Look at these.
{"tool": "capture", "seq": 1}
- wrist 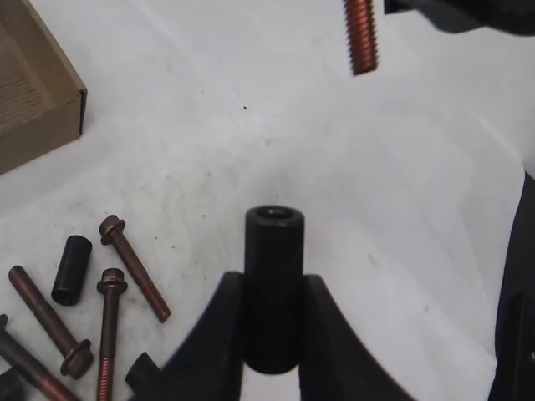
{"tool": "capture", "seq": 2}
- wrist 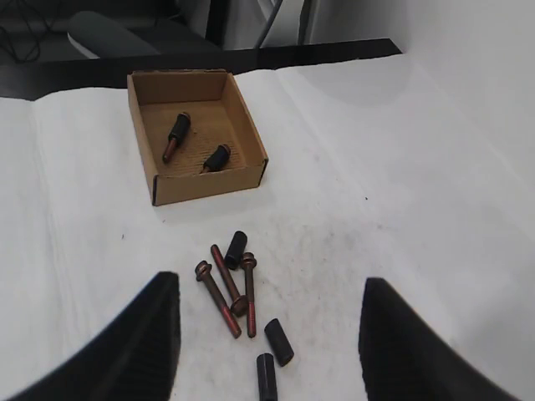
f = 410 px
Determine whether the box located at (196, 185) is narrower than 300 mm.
Yep
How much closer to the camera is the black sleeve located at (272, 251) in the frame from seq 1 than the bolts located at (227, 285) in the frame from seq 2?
284 mm
